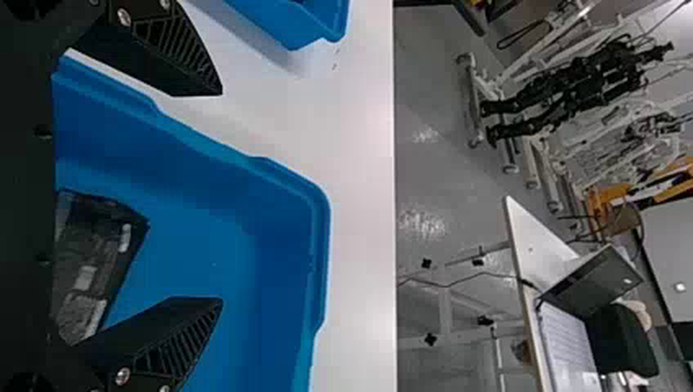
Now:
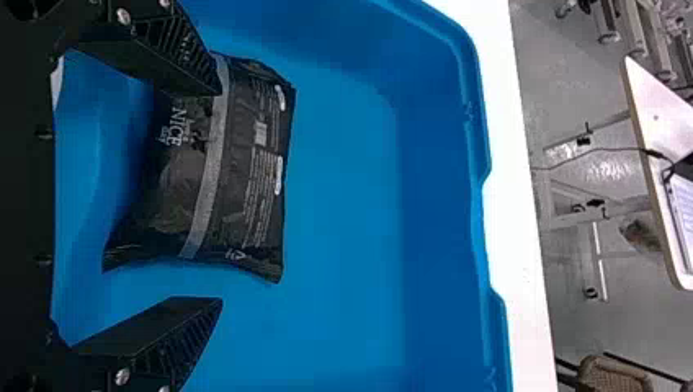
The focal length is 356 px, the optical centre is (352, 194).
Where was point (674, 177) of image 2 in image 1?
[543, 305]
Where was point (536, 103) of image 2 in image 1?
[449, 217]
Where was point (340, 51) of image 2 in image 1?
[205, 192]
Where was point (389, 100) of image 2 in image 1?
[254, 236]
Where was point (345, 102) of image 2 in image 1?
[205, 237]
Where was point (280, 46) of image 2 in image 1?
[144, 182]
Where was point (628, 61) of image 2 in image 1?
[509, 201]
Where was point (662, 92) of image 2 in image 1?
[537, 228]
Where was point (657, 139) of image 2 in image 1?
[531, 270]
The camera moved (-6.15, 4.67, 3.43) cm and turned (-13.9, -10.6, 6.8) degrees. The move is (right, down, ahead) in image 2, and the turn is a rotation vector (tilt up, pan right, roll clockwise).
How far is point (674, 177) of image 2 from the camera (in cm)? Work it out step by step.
Match in image 1: (543, 305)
Lens distortion: small
Without the rotation = (543, 305) rotated by (13.9, 10.6, -6.8) degrees = (636, 194)
Parallax in x = 636 - 674 = -38 px
Pixels from centre = 636 - 352 = 284 px
Depth = (focal length · move right - pixels from centre · move ahead) / parallax = (356 · (-6.15) - 284 · 3.43) / (-38) = (-2189.4 - 974.12) / (-38) = -3163.52 / (-38) = 83.3 cm
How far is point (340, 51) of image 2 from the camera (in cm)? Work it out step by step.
Match in image 1: (205, 192)
Lens distortion: small
Without the rotation = (205, 192) rotated by (13.9, 10.6, -6.8) degrees = (271, 120)
Parallax in x = 271 - 340 = -69 px
Pixels from centre = 271 - 352 = -81 px
Depth = (focal length · move right - pixels from centre · move ahead) / parallax = (356 · (-6.15) - (-81) · 3.43) / (-69) = (-2189.4 - (-277.83)) / (-69) = -1911.57 / (-69) = 27.7 cm
